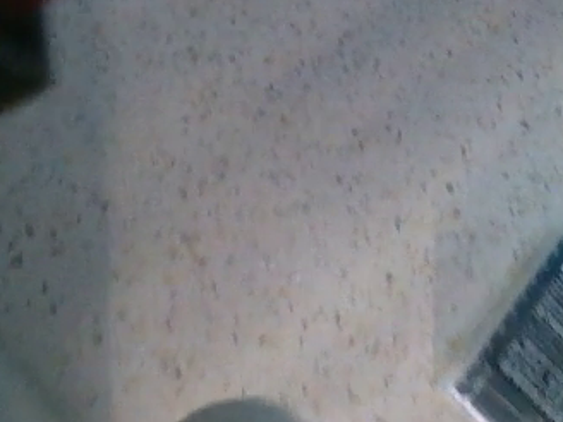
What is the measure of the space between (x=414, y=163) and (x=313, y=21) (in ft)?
0.223

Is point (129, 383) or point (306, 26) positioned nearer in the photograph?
point (129, 383)

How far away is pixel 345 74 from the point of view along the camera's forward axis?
0.262m

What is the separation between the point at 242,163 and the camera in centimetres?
23.8

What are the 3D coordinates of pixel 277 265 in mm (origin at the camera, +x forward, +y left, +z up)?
(233, 1, -19)

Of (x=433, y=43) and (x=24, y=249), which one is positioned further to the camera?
(x=433, y=43)

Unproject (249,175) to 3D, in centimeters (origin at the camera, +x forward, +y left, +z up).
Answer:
(23.8, 1.1, 1.2)

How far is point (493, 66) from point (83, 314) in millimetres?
196

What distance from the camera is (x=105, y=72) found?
0.231m

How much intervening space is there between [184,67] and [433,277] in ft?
0.392

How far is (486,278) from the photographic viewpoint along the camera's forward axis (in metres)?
0.258

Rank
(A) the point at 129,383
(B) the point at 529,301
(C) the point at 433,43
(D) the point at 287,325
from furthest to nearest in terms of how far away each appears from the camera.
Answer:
(C) the point at 433,43 > (B) the point at 529,301 > (D) the point at 287,325 > (A) the point at 129,383

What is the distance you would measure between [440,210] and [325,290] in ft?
0.195

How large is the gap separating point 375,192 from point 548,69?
110mm

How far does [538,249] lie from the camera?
26.9cm

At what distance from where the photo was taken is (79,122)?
0.735ft

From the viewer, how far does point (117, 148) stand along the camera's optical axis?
226mm

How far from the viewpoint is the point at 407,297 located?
9.65 inches

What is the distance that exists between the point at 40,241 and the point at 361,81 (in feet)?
0.438

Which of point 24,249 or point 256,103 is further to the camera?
point 256,103

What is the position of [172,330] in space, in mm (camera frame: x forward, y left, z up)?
(216, 35, -39)

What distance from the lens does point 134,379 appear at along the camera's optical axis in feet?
0.683

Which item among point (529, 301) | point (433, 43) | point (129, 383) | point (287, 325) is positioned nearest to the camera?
point (129, 383)
